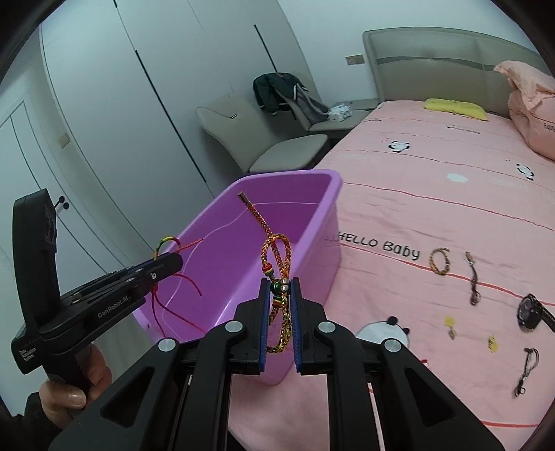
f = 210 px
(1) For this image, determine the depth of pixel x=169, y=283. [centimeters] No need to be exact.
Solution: About 34 cm.
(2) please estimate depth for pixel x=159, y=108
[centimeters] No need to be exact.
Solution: About 88 cm.
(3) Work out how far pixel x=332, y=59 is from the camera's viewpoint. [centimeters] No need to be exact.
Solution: About 144 cm.
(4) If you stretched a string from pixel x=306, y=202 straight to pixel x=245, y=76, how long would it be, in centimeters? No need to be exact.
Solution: About 138 cm.
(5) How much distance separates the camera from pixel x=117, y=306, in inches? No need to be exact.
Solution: About 4 in.
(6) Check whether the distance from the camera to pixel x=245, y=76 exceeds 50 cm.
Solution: Yep.
